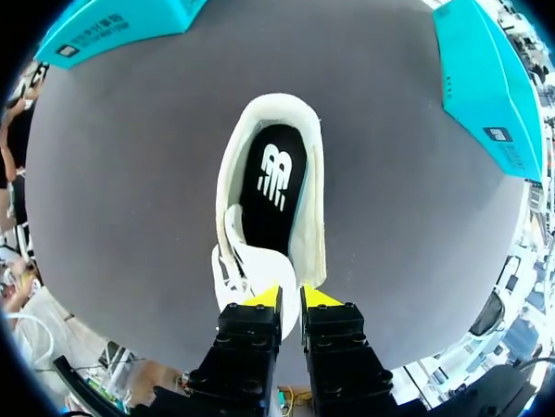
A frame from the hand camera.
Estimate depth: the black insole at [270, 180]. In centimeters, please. Its depth is about 18.3 centimetres.
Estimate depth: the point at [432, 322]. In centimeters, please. Its depth is about 31.1 centimetres.
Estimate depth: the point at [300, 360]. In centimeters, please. Its depth is about 29.5 centimetres.
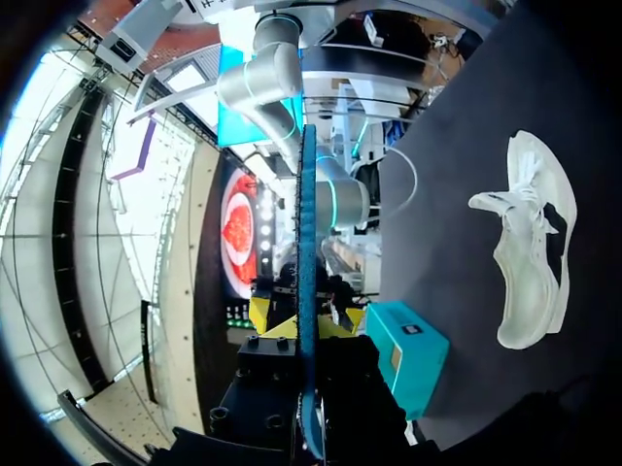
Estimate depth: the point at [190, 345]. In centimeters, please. Its depth is about 456.2 centimetres.
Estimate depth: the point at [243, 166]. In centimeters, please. Its depth is about 597.9 centimetres.
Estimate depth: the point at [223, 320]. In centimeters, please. Its depth is about 605.7 centimetres.
